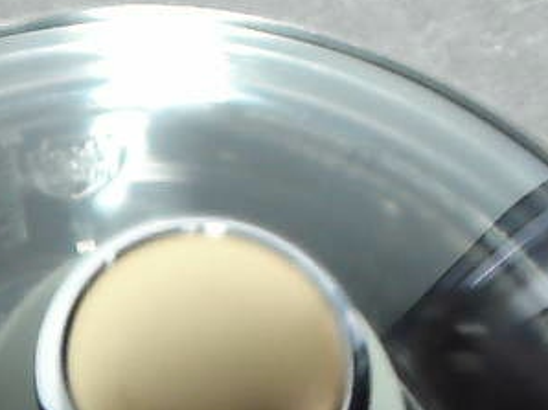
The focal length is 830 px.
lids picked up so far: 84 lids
Question: From where this photo was taken, how far away is the knob at <205, 364>? Report lengths in millimeters.
Answer: Depth: 109 mm.

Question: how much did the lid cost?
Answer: i can't tell the price of it from a photo.

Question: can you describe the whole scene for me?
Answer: it's a close-up of what looks like a clear glass lid with a round tan knob ringed in shiny metal. bright light reflects off the glass near the top, and there's a dark patch on the right. a plain grey surface shows behind it.

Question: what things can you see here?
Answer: a glass lid, a round tan knob with a shiny metal rim, a grey surface

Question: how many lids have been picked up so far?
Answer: 84 lids have been picked up so far.

